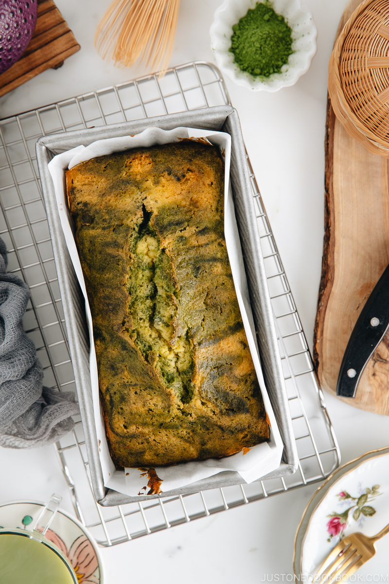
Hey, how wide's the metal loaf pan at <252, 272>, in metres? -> Around 0.121 m
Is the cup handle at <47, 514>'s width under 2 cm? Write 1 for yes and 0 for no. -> 1
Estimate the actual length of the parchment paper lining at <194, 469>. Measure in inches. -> Around 8.3 in
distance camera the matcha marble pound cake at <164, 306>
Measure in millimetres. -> Around 287 mm
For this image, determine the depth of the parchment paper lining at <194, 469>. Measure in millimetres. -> Around 299 mm
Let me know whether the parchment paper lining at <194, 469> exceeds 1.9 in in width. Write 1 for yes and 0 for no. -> 1
